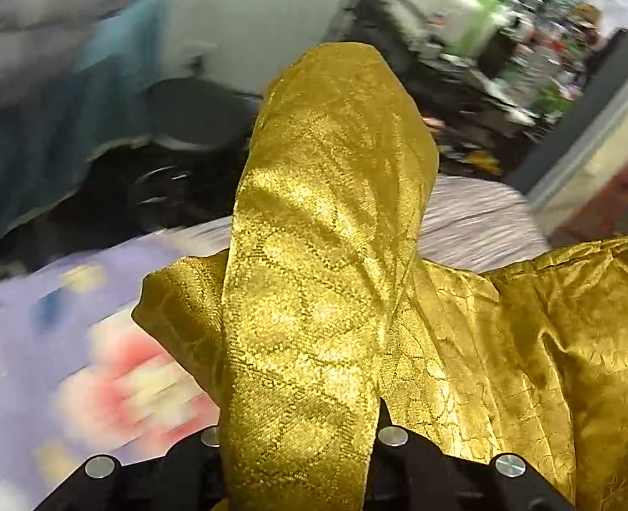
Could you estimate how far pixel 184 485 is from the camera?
6.0cm

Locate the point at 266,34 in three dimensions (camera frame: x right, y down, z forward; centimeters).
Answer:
(-14.0, -67.7, 102.5)

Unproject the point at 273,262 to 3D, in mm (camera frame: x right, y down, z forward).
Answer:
(-9, 2, 82)

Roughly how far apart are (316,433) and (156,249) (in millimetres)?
332

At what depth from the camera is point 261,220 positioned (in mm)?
86

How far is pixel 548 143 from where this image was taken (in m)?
1.509

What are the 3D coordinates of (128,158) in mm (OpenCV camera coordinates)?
(-430, -227, 798)

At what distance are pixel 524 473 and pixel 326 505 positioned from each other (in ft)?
0.133

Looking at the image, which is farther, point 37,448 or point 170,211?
point 170,211

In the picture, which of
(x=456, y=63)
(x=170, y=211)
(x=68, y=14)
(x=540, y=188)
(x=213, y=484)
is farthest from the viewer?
(x=540, y=188)

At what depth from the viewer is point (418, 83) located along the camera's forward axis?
2.107ft

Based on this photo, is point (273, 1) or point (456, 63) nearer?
point (456, 63)

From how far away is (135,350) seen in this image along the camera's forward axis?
0.304m

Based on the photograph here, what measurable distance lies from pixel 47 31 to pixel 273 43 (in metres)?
0.765

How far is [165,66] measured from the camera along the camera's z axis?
3.432 ft

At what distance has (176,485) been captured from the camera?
6.0cm

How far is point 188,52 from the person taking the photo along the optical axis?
1.030 meters

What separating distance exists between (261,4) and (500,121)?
0.740 meters

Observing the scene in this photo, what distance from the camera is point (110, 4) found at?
0.540 metres

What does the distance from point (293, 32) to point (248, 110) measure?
0.321 metres

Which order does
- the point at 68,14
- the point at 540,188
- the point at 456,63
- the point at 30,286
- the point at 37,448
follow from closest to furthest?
the point at 37,448 < the point at 30,286 < the point at 68,14 < the point at 456,63 < the point at 540,188

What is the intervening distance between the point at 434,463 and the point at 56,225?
0.941m

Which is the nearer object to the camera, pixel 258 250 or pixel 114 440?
pixel 258 250
